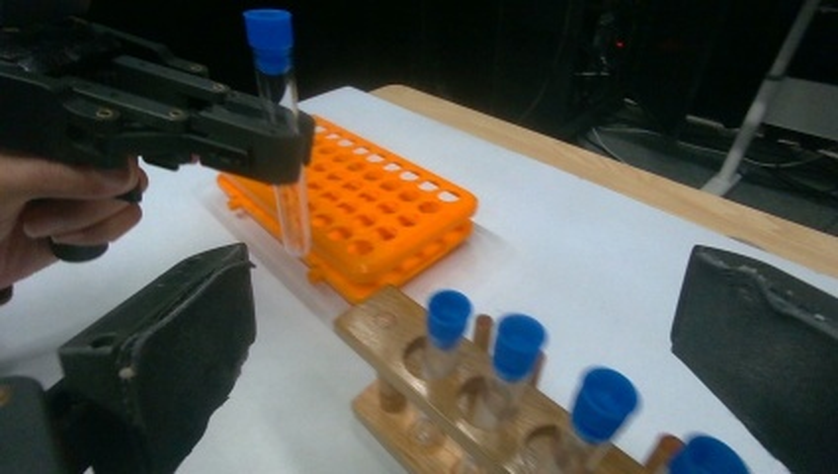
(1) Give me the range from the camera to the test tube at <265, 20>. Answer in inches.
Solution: 6.0 inches.
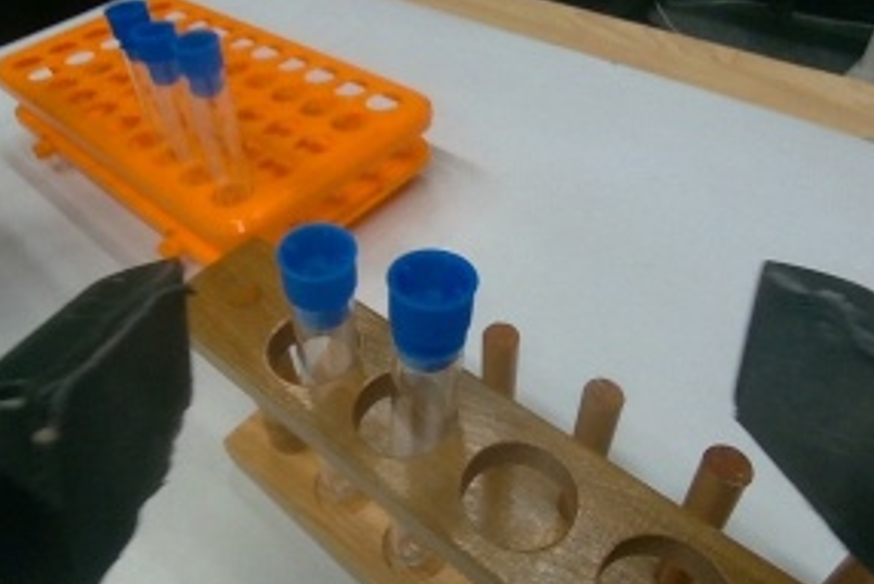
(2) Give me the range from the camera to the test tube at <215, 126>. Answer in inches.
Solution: 9.7 inches.
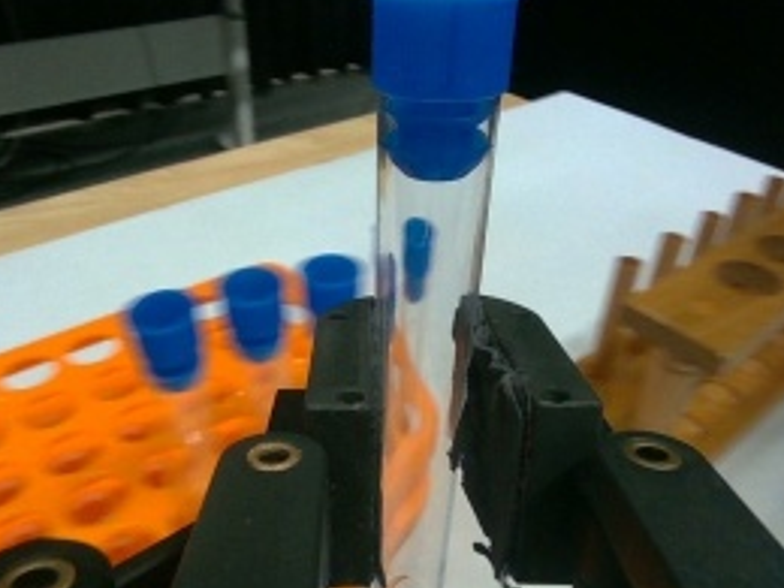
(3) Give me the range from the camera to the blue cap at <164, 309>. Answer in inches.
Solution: 5.8 inches.
